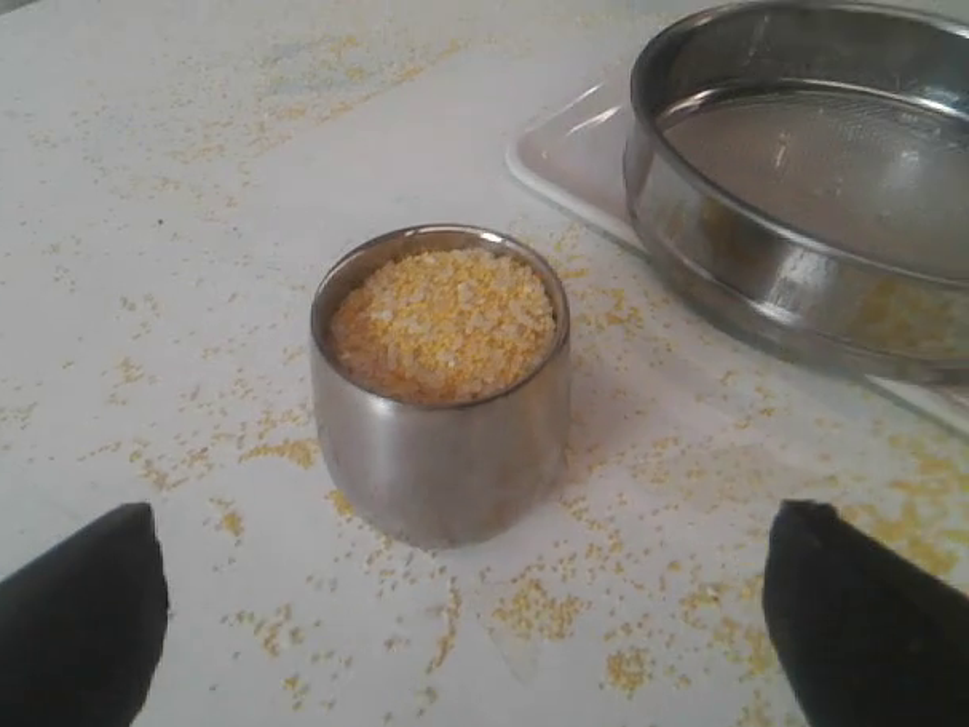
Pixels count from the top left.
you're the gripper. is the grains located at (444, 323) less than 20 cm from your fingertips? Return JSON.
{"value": true}
